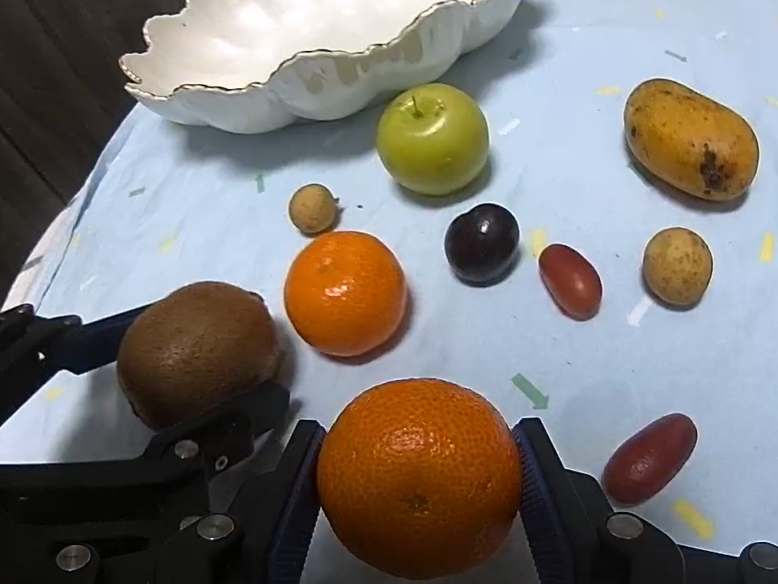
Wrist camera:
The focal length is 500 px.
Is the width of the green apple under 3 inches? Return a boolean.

True

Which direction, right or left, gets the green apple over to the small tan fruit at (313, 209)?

Left.

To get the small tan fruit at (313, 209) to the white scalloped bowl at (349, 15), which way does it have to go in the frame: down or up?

Up.

